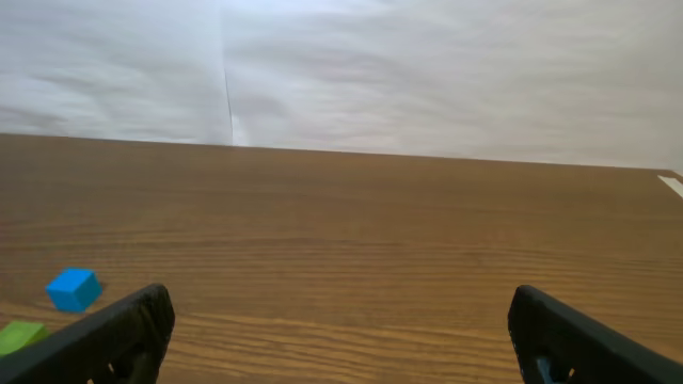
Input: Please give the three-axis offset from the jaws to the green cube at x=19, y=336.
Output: Left 24.2 centimeters, down 14.2 centimeters, forward 10.1 centimeters
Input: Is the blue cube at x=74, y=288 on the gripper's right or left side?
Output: Left
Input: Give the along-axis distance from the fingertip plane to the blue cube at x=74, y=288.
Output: Roughly 15.4 centimeters
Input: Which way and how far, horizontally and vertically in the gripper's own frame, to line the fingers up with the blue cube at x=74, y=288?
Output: Left 23.9 centimeters, down 14.4 centimeters
